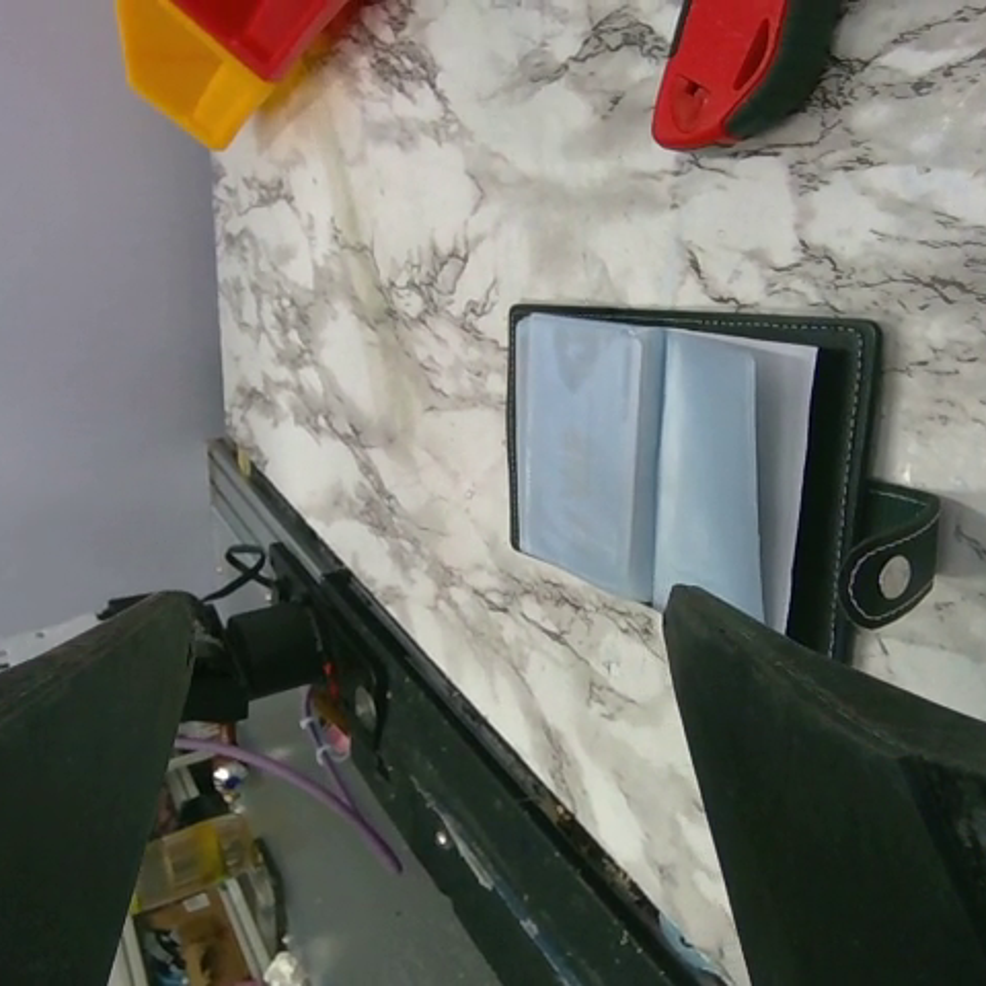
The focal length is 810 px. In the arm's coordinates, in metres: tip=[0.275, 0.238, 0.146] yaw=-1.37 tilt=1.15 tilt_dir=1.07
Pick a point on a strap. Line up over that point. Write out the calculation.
Strap: pixel (890, 570)
Going straight down, the gripper lands at: (840, 510)
Error right in the picture ≈ 0.026 m
Error up in the picture ≈ -0.005 m
Picture right, in the arm's axes = (cos(yaw), sin(yaw)) = (cos(-1.37), sin(-1.37)) = (0.199, -0.980)
Picture up, in the arm's axes = (-sin(yaw), cos(yaw)) = (0.980, 0.199)
Move = error right · picture right + error up · picture up = 0.026 · (0.199, -0.980) + (-0.005) · (0.980, 0.199) = (0.000, -0.026) m
New position = tip + move = (0.275, 0.238) + (0.000, -0.026) = (0.275, 0.212) m
Length of the move = √(0.000² + (-0.026)²) = 0.026 m
Lined up before the move (within 0.02 m)? 0.026 ≥ 0.02, so no
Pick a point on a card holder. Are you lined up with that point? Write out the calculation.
Card holder: pixel (849, 594)
Going straight down, the gripper lands at: (840, 510)
Error right in the picture ≈ 0.022 m
Error up in the picture ≈ -0.011 m
Picture right, in the arm's axes = (cos(yaw), sin(yaw)) = (cos(-1.37), sin(-1.37)) = (0.199, -0.980)
Picture up, in the arm's axes = (-sin(yaw), cos(yaw)) = (0.980, 0.199)
Move = error right · picture right + error up · picture up = 0.022 · (0.199, -0.980) + (-0.011) · (0.980, 0.199) = (-0.006, -0.024) m
New position = tip + move = (0.275, 0.238) + (-0.006, -0.024) = (0.269, 0.214) m
Length of the move = √((-0.006)² + (-0.024)²) = 0.025 m
Lined up (within 0.02 m)? 0.025 ≥ 0.02, so no
